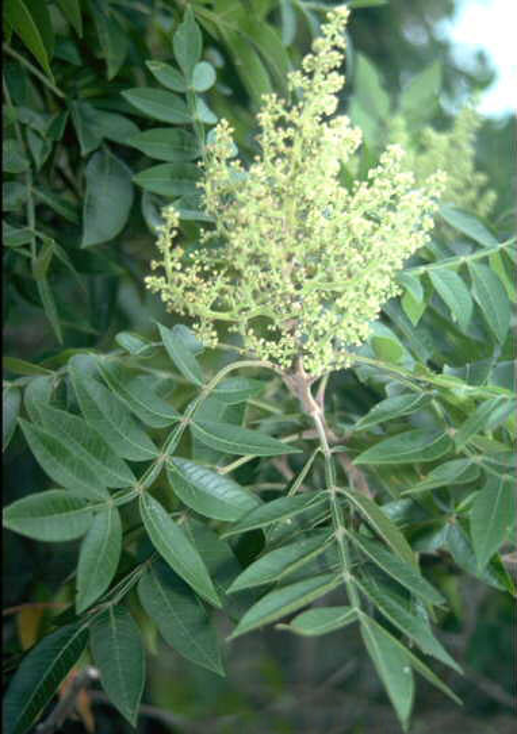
distance from the pale green inflorescence at <298, 229> to the green leaflet at <119, 658> is roughly 19.4 cm
The span of the green leaflet at <119, 658> along its longest direction is 4.8 cm.
The green leaflet at <119, 658> is roughly 2.0 cm across.
Relative to the camera, the green leaflet at <119, 658> sits at a depth of 51.2 cm.
